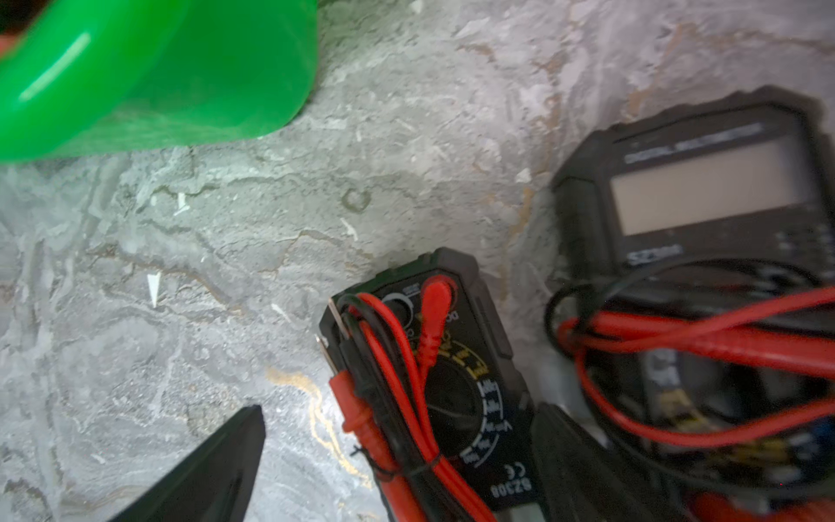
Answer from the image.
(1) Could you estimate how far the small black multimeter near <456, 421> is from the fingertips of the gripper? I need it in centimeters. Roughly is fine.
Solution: 2 cm
